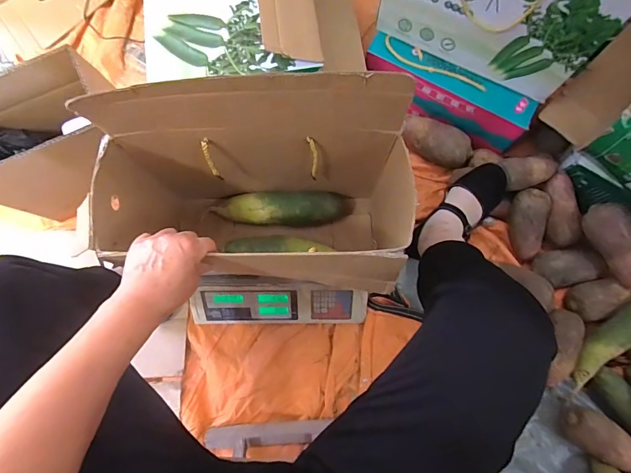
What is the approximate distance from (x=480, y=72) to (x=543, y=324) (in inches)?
21.14

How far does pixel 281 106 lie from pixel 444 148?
0.463 meters

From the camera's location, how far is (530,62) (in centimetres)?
65.1

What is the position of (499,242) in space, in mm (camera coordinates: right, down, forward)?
(380, 12, 781)

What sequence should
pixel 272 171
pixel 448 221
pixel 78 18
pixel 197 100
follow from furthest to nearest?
1. pixel 78 18
2. pixel 448 221
3. pixel 272 171
4. pixel 197 100

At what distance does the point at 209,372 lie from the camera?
28.74 inches

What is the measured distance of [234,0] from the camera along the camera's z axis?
60.0 cm

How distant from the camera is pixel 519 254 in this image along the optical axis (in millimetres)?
765

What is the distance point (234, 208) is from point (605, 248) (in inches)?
26.82

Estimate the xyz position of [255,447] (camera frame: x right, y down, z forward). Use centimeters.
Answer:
(-11.2, 39.6, 71.0)

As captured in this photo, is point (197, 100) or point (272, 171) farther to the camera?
point (272, 171)

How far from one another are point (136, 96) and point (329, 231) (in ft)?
1.305

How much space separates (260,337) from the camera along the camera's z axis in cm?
74.8

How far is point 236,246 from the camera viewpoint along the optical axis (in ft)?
2.079

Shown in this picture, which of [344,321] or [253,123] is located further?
[344,321]

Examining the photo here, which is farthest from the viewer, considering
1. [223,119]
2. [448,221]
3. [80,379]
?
[448,221]

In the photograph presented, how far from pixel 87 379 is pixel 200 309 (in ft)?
1.415

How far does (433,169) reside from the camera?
83.5cm

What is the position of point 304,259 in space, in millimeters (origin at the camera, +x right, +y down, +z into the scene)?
(-12, 27, 444)

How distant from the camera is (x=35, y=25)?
0.924 m

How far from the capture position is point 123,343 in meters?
0.328

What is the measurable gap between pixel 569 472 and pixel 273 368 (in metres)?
0.586
